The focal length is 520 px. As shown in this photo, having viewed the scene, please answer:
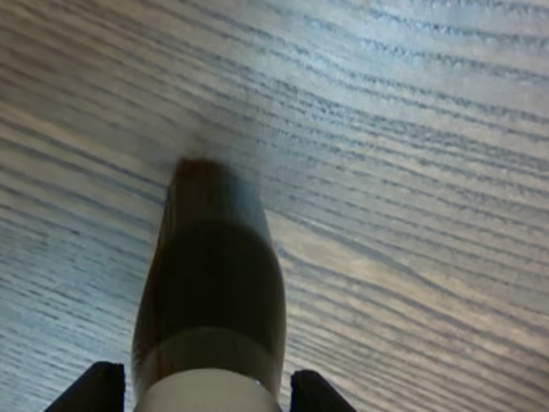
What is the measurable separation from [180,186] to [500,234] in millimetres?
112

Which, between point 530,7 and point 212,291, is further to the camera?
point 530,7

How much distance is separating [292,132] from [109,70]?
61mm

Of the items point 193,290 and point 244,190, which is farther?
point 244,190

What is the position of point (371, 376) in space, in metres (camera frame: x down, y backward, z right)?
(0.065, -0.205, 0.036)

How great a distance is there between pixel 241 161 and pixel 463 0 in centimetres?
8.2

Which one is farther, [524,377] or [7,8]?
[524,377]

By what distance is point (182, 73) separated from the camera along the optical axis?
157mm

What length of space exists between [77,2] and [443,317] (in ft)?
0.541

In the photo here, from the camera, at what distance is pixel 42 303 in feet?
0.580

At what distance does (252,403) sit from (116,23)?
0.390 feet

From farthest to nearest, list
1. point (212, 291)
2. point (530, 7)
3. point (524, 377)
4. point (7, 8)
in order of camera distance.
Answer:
point (524, 377) > point (530, 7) > point (7, 8) > point (212, 291)

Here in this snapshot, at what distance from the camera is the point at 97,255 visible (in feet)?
0.569

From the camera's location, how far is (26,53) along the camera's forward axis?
148mm

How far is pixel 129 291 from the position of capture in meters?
0.180

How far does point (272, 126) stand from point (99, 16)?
0.063 m

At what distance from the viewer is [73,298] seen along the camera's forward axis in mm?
178

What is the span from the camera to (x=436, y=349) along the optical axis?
0.668 feet

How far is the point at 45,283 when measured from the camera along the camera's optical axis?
0.572 ft

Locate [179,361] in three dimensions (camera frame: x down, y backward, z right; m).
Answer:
(0.028, -0.091, -0.017)

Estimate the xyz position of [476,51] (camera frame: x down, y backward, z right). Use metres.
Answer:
(-0.047, -0.167, 0.061)

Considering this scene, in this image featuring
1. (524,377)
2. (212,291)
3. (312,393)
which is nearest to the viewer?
(312,393)

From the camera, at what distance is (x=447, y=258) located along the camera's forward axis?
0.191 metres
